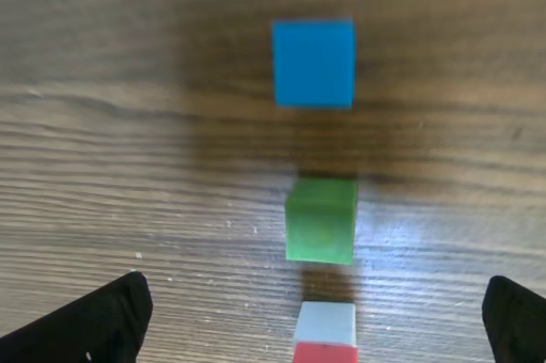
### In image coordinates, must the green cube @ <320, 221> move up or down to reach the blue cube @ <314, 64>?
Up.

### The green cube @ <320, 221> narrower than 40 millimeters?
Yes.

